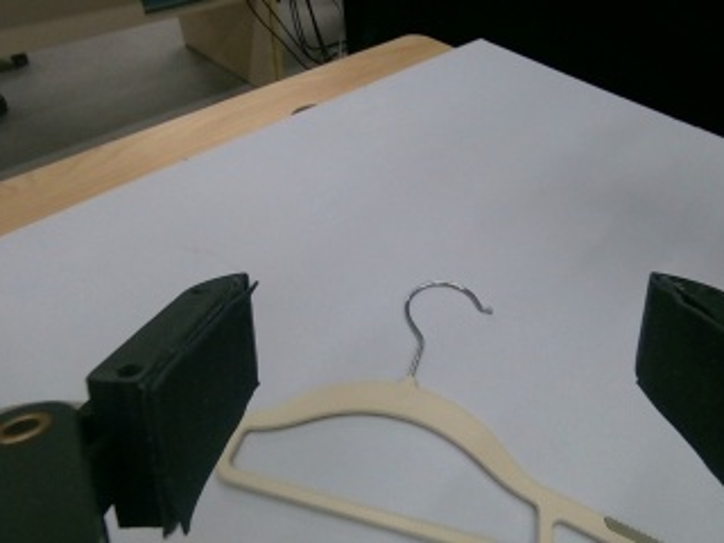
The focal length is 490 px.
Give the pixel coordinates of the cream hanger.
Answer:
(415, 421)

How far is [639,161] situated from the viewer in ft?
1.36

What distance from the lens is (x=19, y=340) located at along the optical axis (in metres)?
0.28

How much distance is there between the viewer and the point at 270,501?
0.725 feet

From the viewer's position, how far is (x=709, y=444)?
76 millimetres

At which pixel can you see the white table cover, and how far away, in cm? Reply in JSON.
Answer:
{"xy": [598, 170], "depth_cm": 40.4}

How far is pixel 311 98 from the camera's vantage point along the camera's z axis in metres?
0.52

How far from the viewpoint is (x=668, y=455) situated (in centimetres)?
23.5

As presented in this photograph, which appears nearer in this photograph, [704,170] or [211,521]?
[211,521]

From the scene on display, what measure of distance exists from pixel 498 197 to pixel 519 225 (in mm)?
33

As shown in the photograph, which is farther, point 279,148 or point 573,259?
point 279,148

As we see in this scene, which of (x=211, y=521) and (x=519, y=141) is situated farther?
(x=519, y=141)

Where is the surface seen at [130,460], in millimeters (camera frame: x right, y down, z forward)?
(-29, 24, 64)

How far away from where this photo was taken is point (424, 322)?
292 mm

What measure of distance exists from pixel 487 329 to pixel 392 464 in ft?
0.33

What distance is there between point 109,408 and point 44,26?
1458mm

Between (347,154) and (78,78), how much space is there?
1779mm

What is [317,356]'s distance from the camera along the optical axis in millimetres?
275

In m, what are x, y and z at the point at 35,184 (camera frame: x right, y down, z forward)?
(-0.260, -0.070, 0.409)
